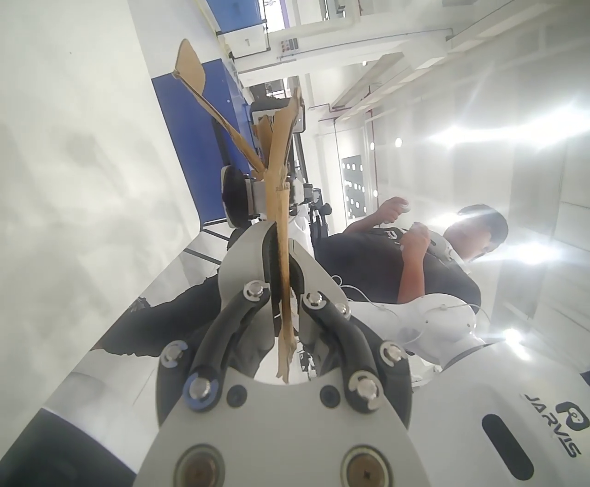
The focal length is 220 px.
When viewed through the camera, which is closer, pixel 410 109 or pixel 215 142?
pixel 215 142

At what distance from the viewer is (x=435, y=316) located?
0.432 meters

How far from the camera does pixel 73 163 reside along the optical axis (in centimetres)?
24.9

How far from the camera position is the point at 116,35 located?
361mm

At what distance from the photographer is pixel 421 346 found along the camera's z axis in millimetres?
445

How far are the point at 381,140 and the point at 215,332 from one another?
8305 millimetres

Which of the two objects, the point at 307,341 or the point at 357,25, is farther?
the point at 357,25

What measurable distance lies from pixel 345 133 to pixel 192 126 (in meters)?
7.794

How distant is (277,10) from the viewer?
15.720ft

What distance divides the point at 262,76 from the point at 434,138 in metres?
4.596

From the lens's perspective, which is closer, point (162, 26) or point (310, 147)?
point (162, 26)

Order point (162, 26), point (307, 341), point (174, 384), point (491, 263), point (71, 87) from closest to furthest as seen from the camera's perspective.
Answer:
point (174, 384), point (307, 341), point (71, 87), point (162, 26), point (491, 263)

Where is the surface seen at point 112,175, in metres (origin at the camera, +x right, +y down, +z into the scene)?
(-0.255, -0.099, 0.311)

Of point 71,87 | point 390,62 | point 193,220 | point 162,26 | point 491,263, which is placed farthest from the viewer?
point 390,62

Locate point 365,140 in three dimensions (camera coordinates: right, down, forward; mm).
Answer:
(2635, -3447, 7292)

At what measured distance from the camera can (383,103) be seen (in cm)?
664.9

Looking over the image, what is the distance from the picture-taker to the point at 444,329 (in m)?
0.413

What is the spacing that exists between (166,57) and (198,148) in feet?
7.718

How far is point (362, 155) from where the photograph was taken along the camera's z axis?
740.1cm

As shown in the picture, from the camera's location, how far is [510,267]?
4257 millimetres

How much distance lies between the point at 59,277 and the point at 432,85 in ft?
24.082

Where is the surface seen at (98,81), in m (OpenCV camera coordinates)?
(-0.287, -0.247, 0.310)

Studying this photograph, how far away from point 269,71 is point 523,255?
684.2 cm
